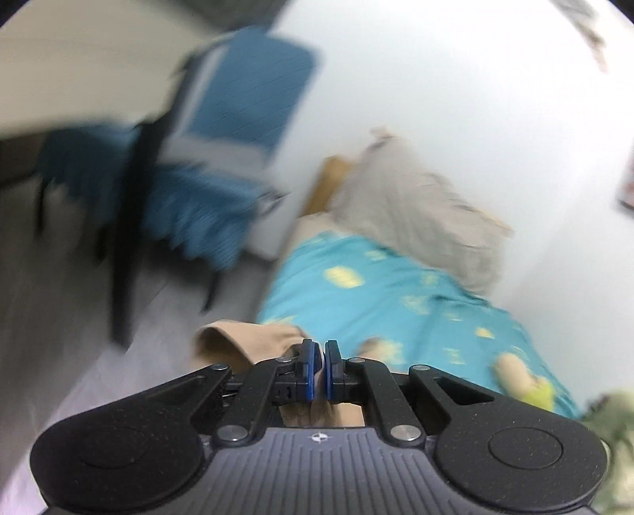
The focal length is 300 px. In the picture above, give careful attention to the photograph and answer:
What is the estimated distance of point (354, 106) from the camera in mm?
935

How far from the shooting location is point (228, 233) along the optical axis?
74.0 cm

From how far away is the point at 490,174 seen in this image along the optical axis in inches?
39.21

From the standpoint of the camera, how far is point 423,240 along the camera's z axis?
34.43 inches

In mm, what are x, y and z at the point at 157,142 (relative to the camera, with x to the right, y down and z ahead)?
(-260, -215, 384)

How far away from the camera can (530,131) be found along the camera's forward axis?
35.38 inches

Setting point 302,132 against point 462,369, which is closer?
point 462,369

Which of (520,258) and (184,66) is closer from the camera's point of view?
(184,66)

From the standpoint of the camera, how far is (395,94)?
0.903 metres

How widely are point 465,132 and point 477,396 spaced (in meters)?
1.163

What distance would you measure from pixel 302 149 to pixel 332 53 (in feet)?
1.313

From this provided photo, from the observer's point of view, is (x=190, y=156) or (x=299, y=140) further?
(x=299, y=140)

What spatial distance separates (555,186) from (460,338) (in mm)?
1050

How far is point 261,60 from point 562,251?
1.498 metres

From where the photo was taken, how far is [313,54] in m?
0.847

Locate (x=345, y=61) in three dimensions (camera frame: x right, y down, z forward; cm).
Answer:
(9.4, -78.4, 86.7)

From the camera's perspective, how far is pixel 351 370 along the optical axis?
10.9 centimetres
